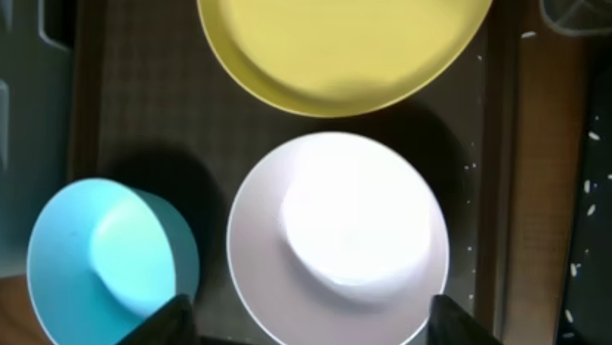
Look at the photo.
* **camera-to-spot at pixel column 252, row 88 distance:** 29.8 centimeters
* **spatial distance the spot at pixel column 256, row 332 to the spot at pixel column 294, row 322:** 5.1 centimeters
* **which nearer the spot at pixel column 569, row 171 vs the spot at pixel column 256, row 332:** The spot at pixel column 569, row 171
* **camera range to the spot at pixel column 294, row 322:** 27.6 centimeters
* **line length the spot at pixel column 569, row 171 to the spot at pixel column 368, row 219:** 11.1 centimeters
